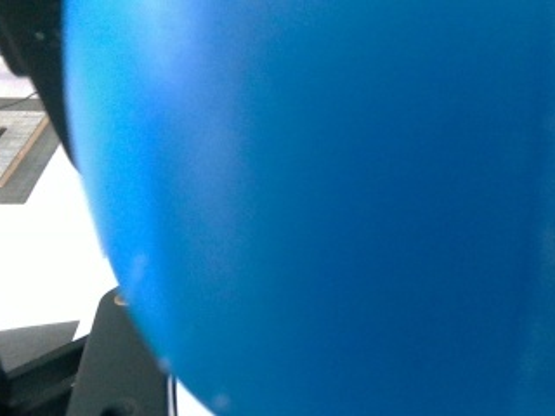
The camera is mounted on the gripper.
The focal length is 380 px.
Along the camera's viewing axis, the spot at pixel x=18, y=276 is 959 millimetres out.
From the look of it, the spot at pixel x=39, y=221 is 1091 millimetres from the camera.
Comparing how far the spot at pixel x=44, y=125 and the spot at pixel x=16, y=312 are from the camera, the nearer is the spot at pixel x=16, y=312.
The spot at pixel x=96, y=394 appears at a camera distance of 65 millimetres.
